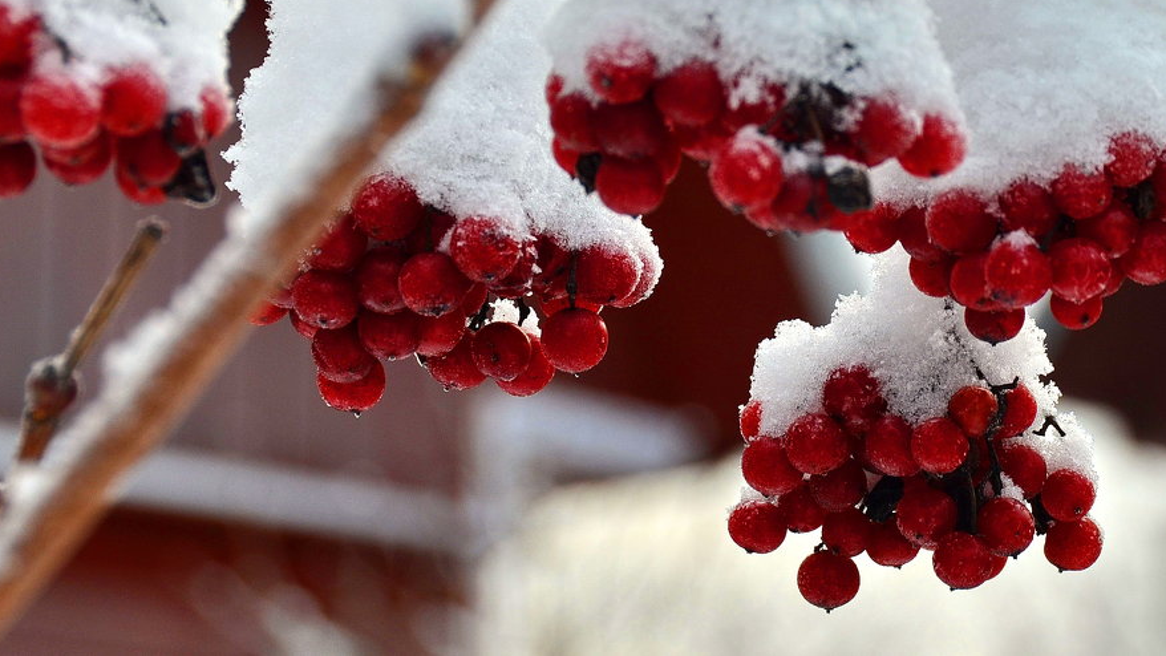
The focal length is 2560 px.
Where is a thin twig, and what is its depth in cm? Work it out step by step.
Pixel: (63, 364)
Opposite edges: (15, 460), (156, 218)
Size in pixels = sqrt((156 - 15)^2 + (460 - 218)^2) = 280 px
Actual size ≈ 3.6 cm
Depth = focal length * actual size / size in pixels = 2560 * 3.6 / 280 = 32.9 cm
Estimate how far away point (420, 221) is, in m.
0.394
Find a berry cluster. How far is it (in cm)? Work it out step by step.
Pixel: (735, 138)
Opposite edges: (553, 118), (958, 164)
Size in pixels = sqrt((958 - 553)^2 + (164 - 118)^2) = 408 px
Actual size ≈ 5.2 cm
Depth = focal length * actual size / size in pixels = 2560 * 5.2 / 408 = 32.6 cm
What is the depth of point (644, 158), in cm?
33.3
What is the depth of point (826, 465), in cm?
41.2
